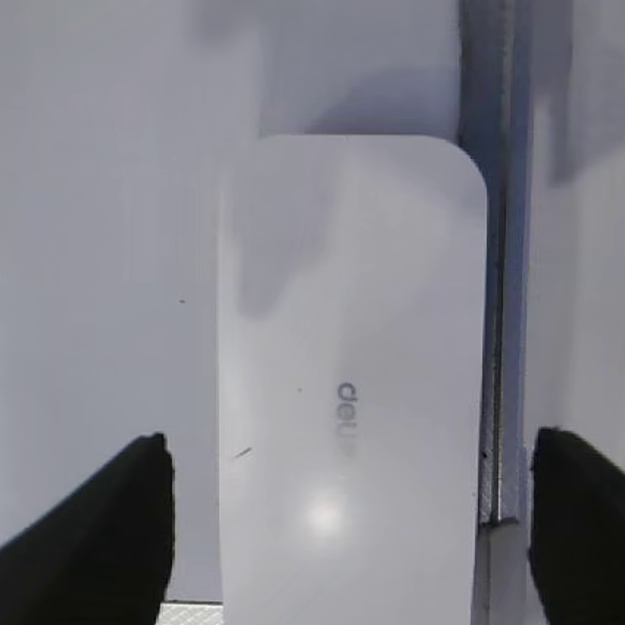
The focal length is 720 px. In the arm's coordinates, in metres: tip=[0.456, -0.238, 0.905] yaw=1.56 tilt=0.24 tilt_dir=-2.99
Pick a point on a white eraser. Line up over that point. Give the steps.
White eraser: pixel (353, 243)
Where the gripper would land: (352, 392)
Offset right in the picture: about 0.000 m
Offset up in the picture: about 0.035 m
Picture right, in the arm's axes = (cos(yaw), sin(yaw)) = (cos(1.56), sin(1.56)) = (0.011, 1.000)
Picture up, in the arm's axes = (-sin(yaw), cos(yaw)) = (-1.000, 0.011)
Move = offset right * picture right + offset up * picture up = 0.000 * (0.011, 1.000) + 0.035 * (-1.000, 0.011) = (-0.035, 0.000) m
Target = tip + move = (0.456, -0.238) + (-0.035, 0.000) = (0.421, -0.238) m
Length of the move = sqrt((-0.035)^2 + 0.000^2) = 0.035 m
Lined up before moving (within 0.02 m)? 0.035 >= 0.02, so no
